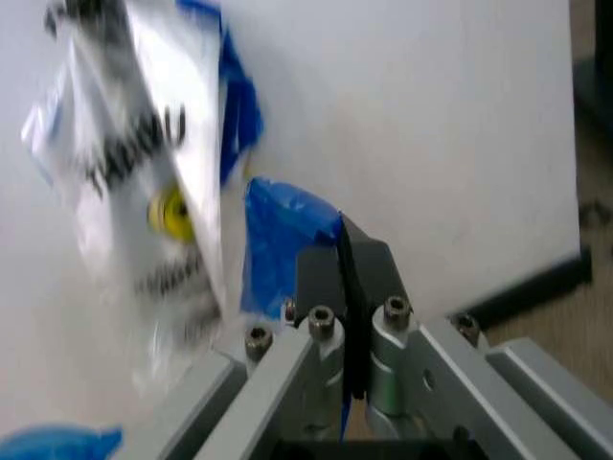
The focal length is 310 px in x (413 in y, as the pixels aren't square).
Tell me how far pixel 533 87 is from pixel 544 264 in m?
0.22

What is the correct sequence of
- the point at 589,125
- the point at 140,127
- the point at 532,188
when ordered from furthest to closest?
the point at 589,125 > the point at 532,188 > the point at 140,127

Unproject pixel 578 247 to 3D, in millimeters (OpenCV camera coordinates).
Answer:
(436, 21, 489)

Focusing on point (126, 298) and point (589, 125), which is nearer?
point (126, 298)

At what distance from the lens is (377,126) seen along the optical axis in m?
0.42

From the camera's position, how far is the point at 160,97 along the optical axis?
327 mm

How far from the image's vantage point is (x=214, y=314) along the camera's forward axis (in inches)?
18.23

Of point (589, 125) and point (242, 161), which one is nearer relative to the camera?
point (242, 161)

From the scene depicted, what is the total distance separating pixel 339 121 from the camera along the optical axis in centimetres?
41.3

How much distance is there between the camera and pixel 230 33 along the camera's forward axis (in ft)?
1.23

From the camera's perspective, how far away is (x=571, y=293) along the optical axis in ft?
1.65

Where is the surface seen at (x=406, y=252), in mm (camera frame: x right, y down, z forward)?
(158, 25, 479)

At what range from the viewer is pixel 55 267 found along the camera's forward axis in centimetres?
47.1

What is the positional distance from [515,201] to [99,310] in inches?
25.97

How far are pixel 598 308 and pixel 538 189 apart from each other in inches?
6.84

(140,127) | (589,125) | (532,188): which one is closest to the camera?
(140,127)

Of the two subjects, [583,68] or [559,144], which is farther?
[583,68]

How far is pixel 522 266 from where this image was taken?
1.624 ft

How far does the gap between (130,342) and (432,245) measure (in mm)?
464

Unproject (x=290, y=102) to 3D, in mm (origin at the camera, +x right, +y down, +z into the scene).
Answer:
(-18, -125, 404)

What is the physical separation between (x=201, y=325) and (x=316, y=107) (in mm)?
288

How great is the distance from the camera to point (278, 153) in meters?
0.42

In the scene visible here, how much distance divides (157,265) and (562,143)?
58.5 centimetres
